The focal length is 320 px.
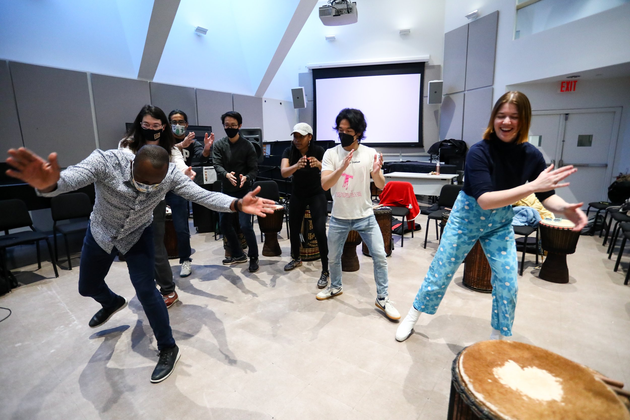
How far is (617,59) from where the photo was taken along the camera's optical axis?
17.3 ft

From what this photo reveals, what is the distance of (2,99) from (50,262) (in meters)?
2.69

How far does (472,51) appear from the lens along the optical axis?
26.6 ft

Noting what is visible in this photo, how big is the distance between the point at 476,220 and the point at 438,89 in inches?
313

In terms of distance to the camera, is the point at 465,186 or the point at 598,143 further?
the point at 598,143

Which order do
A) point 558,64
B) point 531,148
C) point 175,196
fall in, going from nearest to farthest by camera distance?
point 531,148 < point 175,196 < point 558,64

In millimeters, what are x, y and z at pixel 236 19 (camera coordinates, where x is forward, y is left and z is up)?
(8242, 2029, 4937)

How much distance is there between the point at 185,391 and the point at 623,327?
334cm

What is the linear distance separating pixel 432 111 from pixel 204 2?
6.64m

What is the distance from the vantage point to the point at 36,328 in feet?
8.70

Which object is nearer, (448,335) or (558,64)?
(448,335)

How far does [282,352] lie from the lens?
2.29m

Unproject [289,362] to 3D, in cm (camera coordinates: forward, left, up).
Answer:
(217, 18, -104)

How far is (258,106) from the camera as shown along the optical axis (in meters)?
8.98

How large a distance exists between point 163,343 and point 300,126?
2.15 metres

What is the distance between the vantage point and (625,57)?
5.15 meters

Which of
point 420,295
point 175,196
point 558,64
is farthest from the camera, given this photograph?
point 558,64

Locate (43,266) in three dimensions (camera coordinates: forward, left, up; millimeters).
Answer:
(4121, 3509, -726)

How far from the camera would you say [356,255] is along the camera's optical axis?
387 centimetres

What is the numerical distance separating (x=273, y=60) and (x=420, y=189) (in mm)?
4835

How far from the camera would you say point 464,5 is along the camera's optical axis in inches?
322

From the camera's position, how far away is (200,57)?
7621 mm
